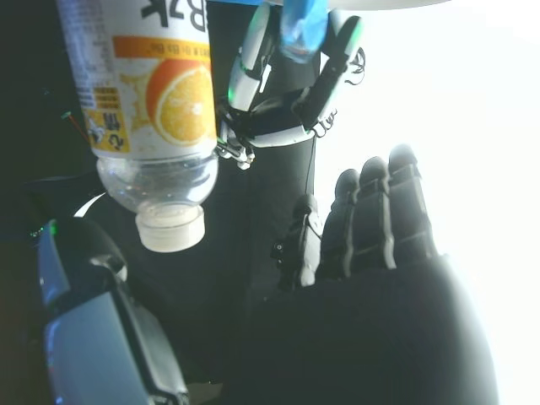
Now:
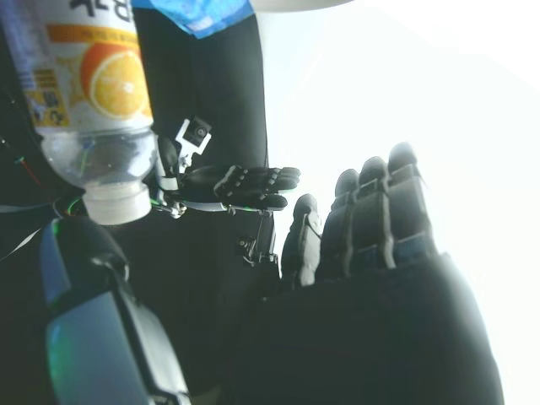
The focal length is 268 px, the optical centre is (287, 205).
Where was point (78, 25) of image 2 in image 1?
[149, 38]
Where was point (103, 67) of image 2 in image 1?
[172, 86]
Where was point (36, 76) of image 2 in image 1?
[97, 94]
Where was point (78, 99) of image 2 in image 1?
[142, 123]
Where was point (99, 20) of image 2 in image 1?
[173, 31]
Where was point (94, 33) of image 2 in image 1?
[166, 47]
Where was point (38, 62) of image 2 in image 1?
[100, 78]
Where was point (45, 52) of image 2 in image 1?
[110, 68]
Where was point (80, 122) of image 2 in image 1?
[141, 149]
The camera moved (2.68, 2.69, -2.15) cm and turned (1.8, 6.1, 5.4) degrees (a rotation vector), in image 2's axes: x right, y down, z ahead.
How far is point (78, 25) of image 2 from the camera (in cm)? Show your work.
Match in image 1: (149, 38)
Lens distortion: too large to triangulate
Estimated depth ≈ 11.4 cm
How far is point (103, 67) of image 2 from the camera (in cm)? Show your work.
Match in image 1: (172, 86)
Lens distortion: too large to triangulate
Estimated depth ≈ 12.5 cm
